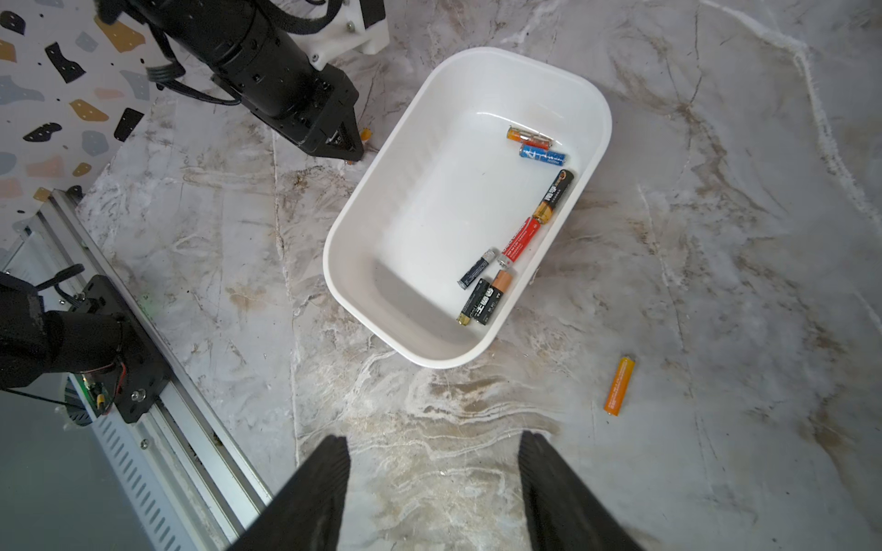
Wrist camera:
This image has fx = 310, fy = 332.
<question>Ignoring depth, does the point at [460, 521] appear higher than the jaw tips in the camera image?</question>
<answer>No</answer>
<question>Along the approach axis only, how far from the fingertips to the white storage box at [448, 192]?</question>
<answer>Approximately 259 mm</answer>
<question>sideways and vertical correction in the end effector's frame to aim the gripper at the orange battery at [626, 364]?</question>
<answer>Right by 148 mm, down by 79 mm</answer>
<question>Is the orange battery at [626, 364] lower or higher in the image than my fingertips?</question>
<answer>Higher</answer>
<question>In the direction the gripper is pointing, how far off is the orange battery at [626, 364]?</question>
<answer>Approximately 125 mm</answer>
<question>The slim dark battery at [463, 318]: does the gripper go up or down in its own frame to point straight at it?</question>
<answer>Down</answer>
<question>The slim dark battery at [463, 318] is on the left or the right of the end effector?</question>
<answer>Right</answer>
